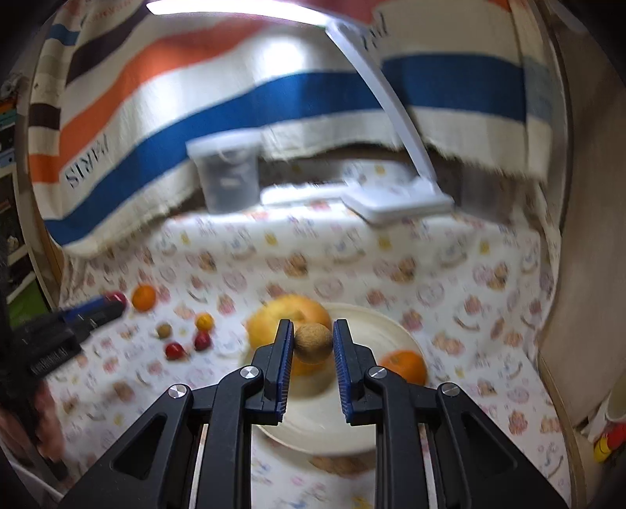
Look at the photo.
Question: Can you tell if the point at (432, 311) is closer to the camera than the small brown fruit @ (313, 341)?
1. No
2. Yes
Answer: 1

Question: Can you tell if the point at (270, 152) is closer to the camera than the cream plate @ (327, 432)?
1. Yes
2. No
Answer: 2

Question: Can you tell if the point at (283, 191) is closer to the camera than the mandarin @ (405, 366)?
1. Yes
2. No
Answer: 2

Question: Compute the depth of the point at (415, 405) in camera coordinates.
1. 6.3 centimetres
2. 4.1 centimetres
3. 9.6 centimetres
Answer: 1

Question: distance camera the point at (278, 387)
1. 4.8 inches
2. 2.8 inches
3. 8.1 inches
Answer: 2

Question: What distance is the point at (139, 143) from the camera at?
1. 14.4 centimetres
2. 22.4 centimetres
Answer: 2

